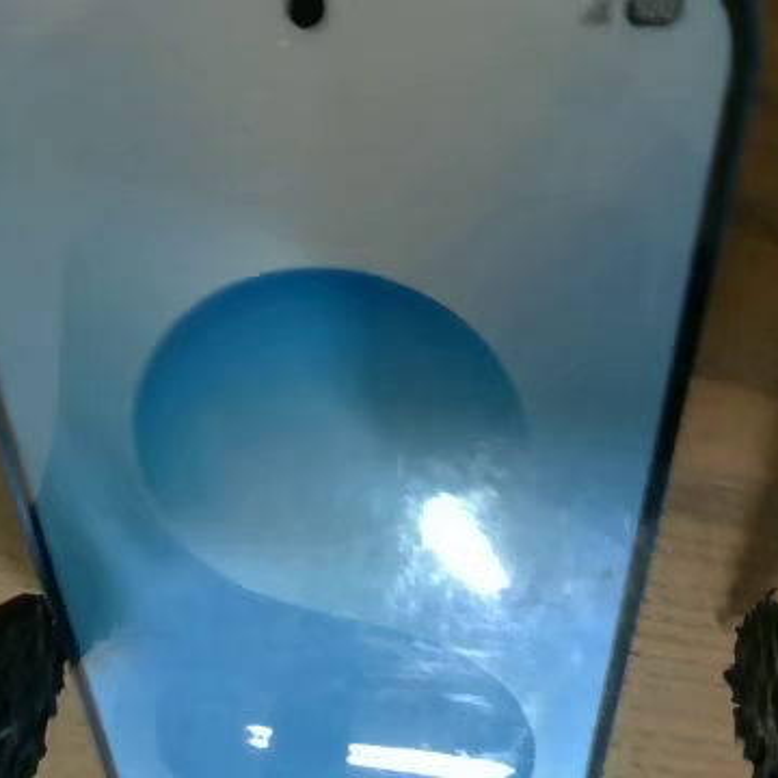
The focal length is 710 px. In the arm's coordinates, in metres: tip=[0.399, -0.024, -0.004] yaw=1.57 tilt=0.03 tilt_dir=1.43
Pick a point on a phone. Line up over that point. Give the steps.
Phone: at (327, 223)
Where the gripper would land: (395, 638)
Error right in the image ≈ -0.008 m
Error up in the image ≈ 0.057 m
Image right, in the arm's axes = (cos(yaw), sin(yaw)) = (cos(1.57), sin(1.57)) = (0.001, 1.000)
Image up, in the arm's axes = (-sin(yaw), cos(yaw)) = (-1.000, 0.001)
Move = error right × image right + error up × image up = -0.008 × (0.001, 1.000) + 0.057 × (-1.000, 0.001) = (-0.057, -0.008) m
Goal = tip + move = (0.399, -0.024) + (-0.057, -0.008) = (0.342, -0.032) m
Length of the move = √((-0.057)² + (-0.008)²) = 0.058 m
Lined up before moving (within 0.02 m)? 0.058 ≥ 0.02, so no
